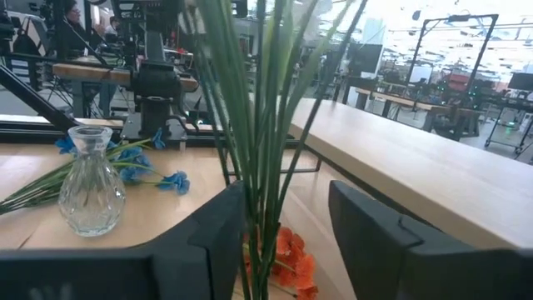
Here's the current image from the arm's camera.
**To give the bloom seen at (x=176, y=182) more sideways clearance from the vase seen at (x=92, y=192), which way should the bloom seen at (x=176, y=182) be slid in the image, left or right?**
right

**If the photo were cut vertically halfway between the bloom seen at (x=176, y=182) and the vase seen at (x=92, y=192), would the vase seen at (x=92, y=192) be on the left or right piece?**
left

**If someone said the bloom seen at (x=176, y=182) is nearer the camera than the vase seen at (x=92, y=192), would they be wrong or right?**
wrong

